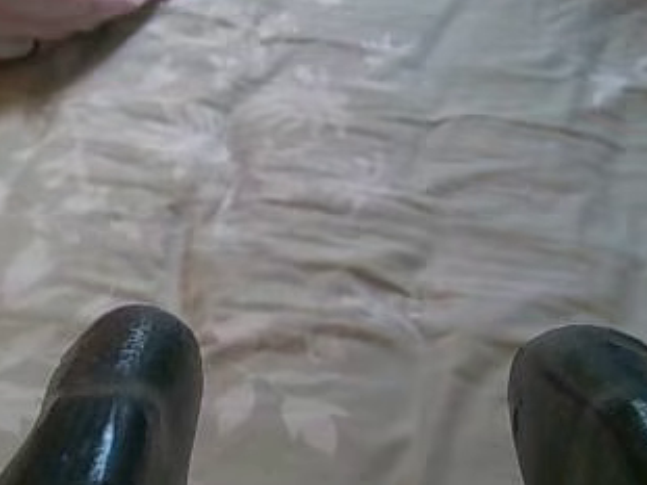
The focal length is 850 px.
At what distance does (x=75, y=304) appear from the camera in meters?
0.49

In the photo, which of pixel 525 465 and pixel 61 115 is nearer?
pixel 525 465

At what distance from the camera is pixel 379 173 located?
0.61 meters

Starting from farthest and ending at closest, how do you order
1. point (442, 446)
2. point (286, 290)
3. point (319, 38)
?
point (319, 38), point (286, 290), point (442, 446)

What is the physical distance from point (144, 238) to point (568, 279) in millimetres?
278

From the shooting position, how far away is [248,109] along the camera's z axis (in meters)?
0.65

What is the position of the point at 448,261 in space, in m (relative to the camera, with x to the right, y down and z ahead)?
(0.080, 0.013, 0.553)

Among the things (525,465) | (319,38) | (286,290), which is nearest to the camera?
(525,465)

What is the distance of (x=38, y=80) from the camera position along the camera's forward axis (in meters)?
0.64

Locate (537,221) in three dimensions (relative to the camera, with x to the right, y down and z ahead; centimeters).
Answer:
(14.9, -1.4, 59.4)

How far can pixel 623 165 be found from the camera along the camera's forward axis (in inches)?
25.75

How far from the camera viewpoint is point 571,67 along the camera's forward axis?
0.75 metres

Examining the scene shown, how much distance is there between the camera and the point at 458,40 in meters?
0.76

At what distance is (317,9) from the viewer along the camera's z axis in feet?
2.53

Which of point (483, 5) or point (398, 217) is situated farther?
point (483, 5)

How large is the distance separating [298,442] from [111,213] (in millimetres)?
211

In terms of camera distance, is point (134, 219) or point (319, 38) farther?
point (319, 38)

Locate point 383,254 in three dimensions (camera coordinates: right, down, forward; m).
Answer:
(0.038, 0.009, 0.552)

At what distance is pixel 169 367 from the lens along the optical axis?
91mm

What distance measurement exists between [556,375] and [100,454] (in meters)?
0.05

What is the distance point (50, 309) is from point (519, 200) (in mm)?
333

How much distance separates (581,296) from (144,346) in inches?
19.16

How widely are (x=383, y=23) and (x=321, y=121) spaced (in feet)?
0.53
